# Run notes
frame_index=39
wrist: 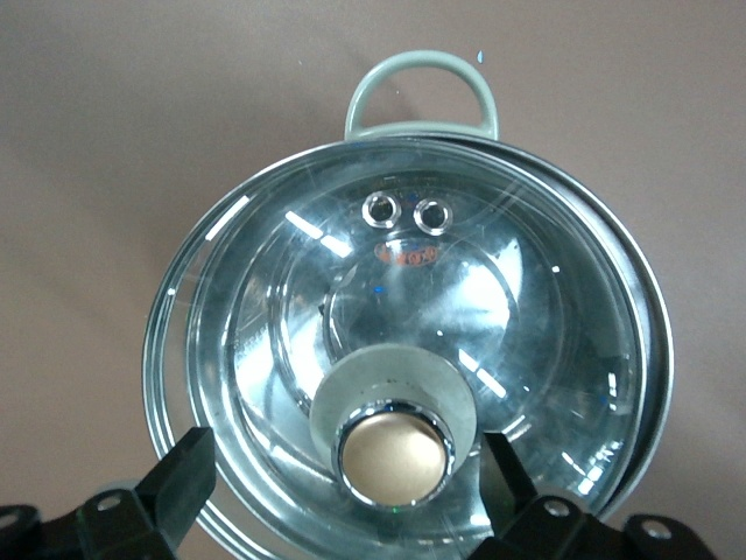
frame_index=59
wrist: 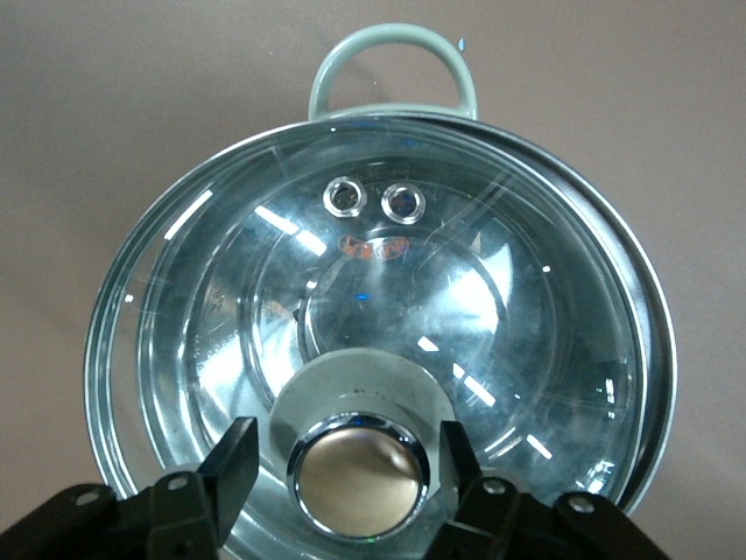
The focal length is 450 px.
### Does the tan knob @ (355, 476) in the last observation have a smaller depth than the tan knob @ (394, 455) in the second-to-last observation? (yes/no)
Yes.

